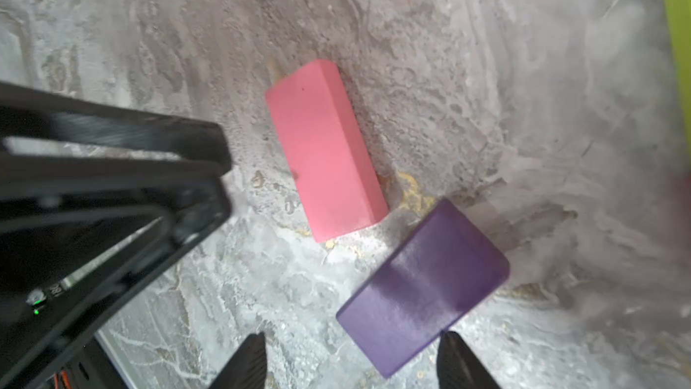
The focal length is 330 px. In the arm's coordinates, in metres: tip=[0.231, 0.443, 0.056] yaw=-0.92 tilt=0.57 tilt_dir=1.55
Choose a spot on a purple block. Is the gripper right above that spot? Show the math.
Purple block: pixel (447, 265)
Where the gripper would land: (389, 308)
Gap right in the image ~ 0.020 m
Gap up in the image ~ 0.019 m
Image right, in the arm's axes = (cos(yaw), sin(yaw)) = (cos(-0.92), sin(-0.92)) = (0.606, -0.796)
Image up, in the arm's axes = (-sin(yaw), cos(yaw)) = (0.796, 0.606)
Move = gap right * image right + gap up * image up = 0.020 * (0.606, -0.796) + 0.019 * (0.796, 0.606) = (0.027, -0.004) m
New position = tip + move = (0.231, 0.443) + (0.027, -0.004) = (0.258, 0.439) m
Length of the move = sqrt(0.027**2 + (-0.004)**2) = 0.027 m
Lined up (within 0.02 m)? 0.027 >= 0.02, so no
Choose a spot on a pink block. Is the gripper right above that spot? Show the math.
Pink block: pixel (309, 103)
Where the gripper would land: (389, 308)
Gap right in the image ~ -0.032 m
Gap up in the image ~ 0.067 m
Image right, in the arm's axes = (cos(yaw), sin(yaw)) = (cos(-0.92), sin(-0.92)) = (0.606, -0.796)
Image up, in the arm's axes = (-sin(yaw), cos(yaw)) = (0.796, 0.606)
Move = gap right * image right + gap up * image up = -0.032 * (0.606, -0.796) + 0.067 * (0.796, 0.606) = (0.034, 0.066) m
New position = tip + move = (0.231, 0.443) + (0.034, 0.066) = (0.265, 0.509) m
Length of the move = sqrt(0.034**2 + 0.066**2) = 0.074 m
Lined up (within 0.02 m)? 0.074 >= 0.02, so no
